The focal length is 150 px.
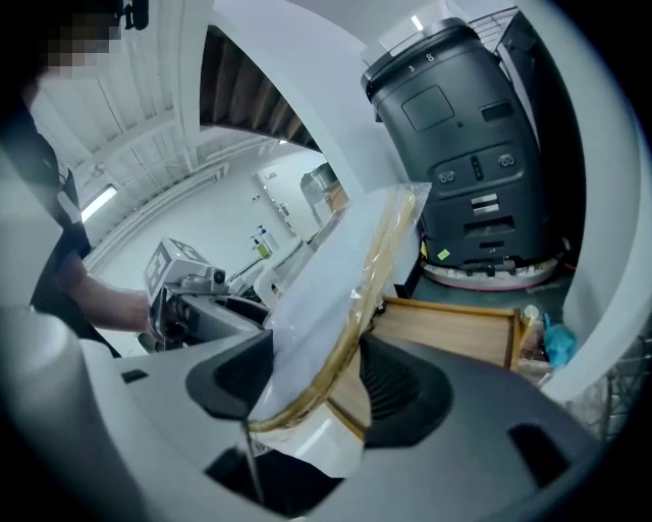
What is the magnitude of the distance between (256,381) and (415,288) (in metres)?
0.881

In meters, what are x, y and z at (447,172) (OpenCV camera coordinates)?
(0.435, -0.304, 0.402)

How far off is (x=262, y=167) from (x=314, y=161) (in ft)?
3.931

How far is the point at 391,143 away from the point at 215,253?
8.822ft

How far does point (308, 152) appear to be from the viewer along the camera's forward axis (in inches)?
120.75

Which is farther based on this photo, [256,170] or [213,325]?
[256,170]

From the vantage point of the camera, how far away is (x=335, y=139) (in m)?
0.510

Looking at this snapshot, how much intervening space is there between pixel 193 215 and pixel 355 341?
3.000 meters

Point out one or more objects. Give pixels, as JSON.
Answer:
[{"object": "slippers", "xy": [340, 280]}]

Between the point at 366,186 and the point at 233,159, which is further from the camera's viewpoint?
the point at 233,159

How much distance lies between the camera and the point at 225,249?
7.634ft

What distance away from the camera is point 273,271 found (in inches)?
13.27

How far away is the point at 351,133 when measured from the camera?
557 mm

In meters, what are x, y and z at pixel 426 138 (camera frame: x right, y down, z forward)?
(0.356, -0.418, 0.383)

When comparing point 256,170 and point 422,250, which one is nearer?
point 422,250

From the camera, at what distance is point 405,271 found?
0.736 m

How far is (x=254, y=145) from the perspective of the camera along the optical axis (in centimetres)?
203.4

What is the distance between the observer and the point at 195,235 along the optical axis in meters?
2.069
